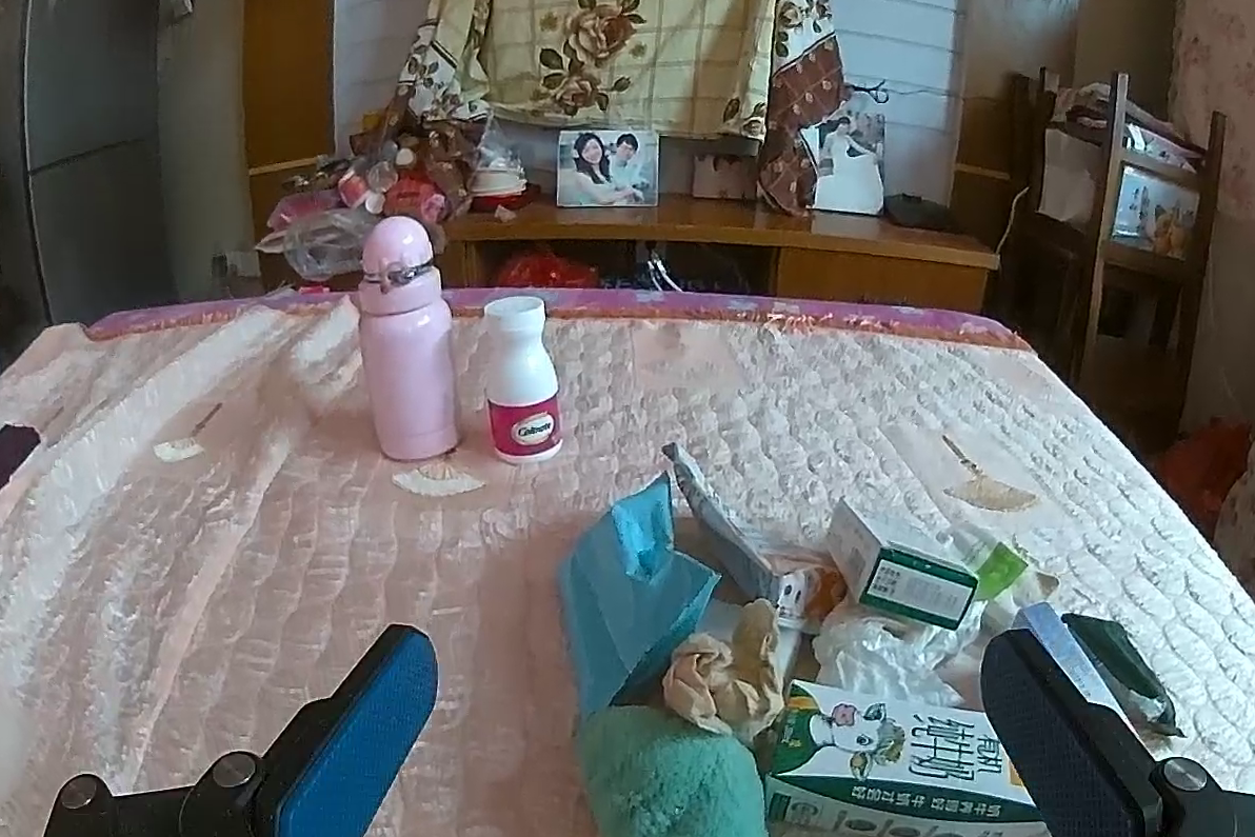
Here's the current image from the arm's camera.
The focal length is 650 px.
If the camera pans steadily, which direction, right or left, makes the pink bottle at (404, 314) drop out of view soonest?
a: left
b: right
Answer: b: right
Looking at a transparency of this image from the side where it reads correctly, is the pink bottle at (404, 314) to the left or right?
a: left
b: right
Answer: a: left
